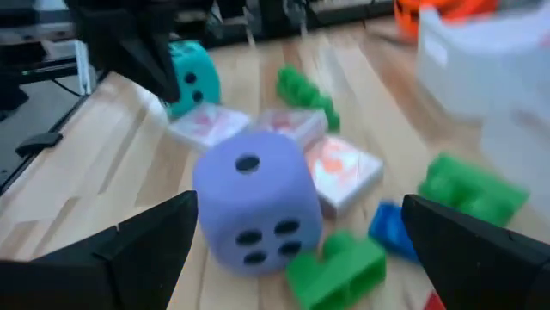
- Which way does the lime eight-stud brick at column 298, row 93 slide in the picture if it's pulled away from the teal die at column 198, row 77, left or right?
- Right.
- From the camera's view, to which side is the teal die at column 198, row 77 displaced from the gripper, left or right?
- Left.
- Cropping slivers off the image's upper edge, which object is lost sooner, the purple die at column 260, row 219 or the teal die at column 198, row 77?
- The teal die.
- Lowering the maximum range of a depth filter until one of the purple die at column 260, row 219 or the lime eight-stud brick at column 298, row 93 is dropped, which goes first?
- The lime eight-stud brick.
- If the camera's far clipping plane were pulled steadily inward, which of the purple die at column 260, row 219 or the teal die at column 198, row 77 would get clipped first?
- The teal die.
- Turn the image upside down: which of the purple die at column 260, row 219 or the lime eight-stud brick at column 298, row 93 would now appear lower?
- The lime eight-stud brick.
